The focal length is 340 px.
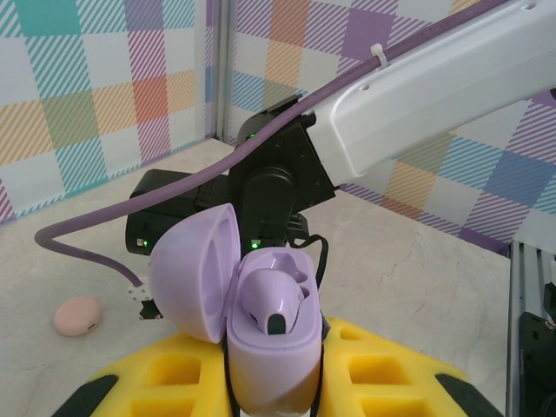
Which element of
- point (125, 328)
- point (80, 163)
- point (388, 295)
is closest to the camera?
point (125, 328)

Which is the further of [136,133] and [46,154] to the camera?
[136,133]

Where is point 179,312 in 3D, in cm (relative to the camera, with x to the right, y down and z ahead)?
(-1.9, 2.1, 6.9)

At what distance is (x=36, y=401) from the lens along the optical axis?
0.329 m

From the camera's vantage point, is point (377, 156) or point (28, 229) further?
point (28, 229)

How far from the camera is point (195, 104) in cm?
84.1

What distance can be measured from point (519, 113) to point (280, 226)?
576 mm

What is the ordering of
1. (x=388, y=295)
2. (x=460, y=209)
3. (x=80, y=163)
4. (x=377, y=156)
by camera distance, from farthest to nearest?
1. (x=460, y=209)
2. (x=80, y=163)
3. (x=388, y=295)
4. (x=377, y=156)

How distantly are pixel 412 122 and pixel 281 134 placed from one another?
0.264 ft

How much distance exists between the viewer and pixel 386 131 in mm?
211

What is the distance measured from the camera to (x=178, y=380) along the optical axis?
7.1 centimetres

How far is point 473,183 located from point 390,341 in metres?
0.705

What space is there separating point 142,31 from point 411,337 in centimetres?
69.4

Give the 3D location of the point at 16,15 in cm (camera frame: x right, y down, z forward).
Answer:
(-35.7, -27.1, 47.2)

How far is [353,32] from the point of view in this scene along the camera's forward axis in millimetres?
671

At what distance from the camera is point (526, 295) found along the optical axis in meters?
0.541

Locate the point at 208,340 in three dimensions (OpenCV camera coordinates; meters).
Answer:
(-0.013, 0.027, 0.071)

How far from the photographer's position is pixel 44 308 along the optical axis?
414mm

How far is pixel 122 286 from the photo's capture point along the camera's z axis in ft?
1.501

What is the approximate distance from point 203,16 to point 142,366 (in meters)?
0.843

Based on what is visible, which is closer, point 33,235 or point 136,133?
point 33,235

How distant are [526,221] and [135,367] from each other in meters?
0.775

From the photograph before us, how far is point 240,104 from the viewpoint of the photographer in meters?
0.890
